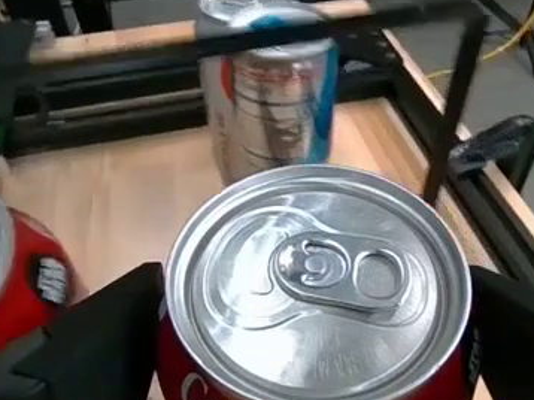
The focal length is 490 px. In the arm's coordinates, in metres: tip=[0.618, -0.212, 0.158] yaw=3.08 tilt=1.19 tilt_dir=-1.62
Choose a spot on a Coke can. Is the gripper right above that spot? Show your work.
Coke can: pixel (313, 282)
Spot straight below the gripper: (325, 282)
Offset right in the picture ≈ -0.003 m
Offset up in the picture ≈ -0.013 m
Picture right, in the arm's axes = (cos(yaw), sin(yaw)) = (cos(3.08), sin(3.08)) = (-0.998, 0.062)
Picture up, in the arm's axes = (-sin(yaw), cos(yaw)) = (-0.062, -0.998)
Move = offset right × picture right + offset up × picture up = -0.003 × (-0.998, 0.062) + (-0.013) × (-0.062, -0.998) = (0.004, 0.013) m
New position = tip + move = (0.618, -0.212) + (0.004, 0.013) = (0.622, -0.199) m
Length of the move = √(0.004² + 0.013²) = 0.014 m
Lined up (within 0.02 m)? 0.014 < 0.02, so yes
